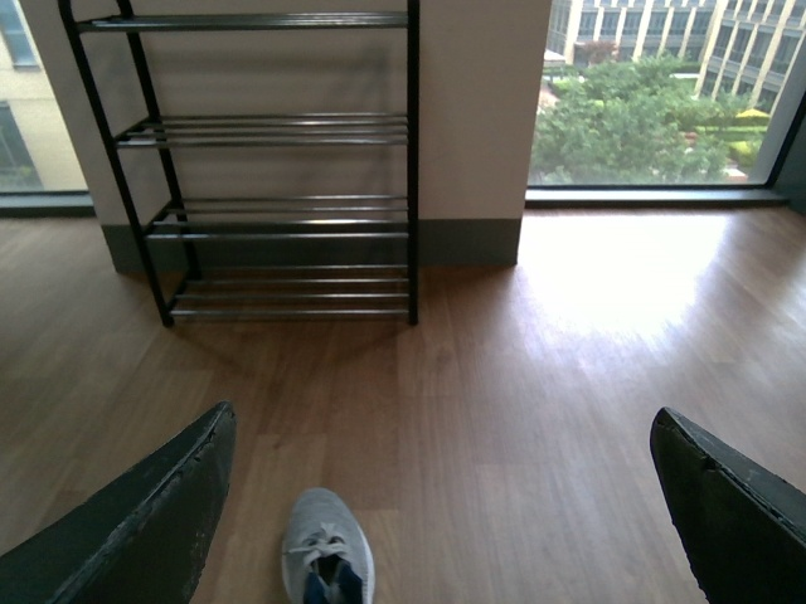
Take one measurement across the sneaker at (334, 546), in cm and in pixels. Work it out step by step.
Actual span: about 9.5 cm
Edges: (282, 546), (368, 546)
Span in pixels = 368 - 282 = 86 px
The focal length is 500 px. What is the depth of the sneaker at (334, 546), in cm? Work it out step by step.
Distance = focal length * actual span / span in pixels = 500 * 9.5 / 86 = 55.2 cm
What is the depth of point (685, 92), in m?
1.402
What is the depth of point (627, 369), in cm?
85.9
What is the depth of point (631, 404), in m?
0.792
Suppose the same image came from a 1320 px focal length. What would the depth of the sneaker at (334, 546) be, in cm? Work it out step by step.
Distance = focal length * actual span / span in pixels = 1320 * 9.5 / 86 = 145.8 cm
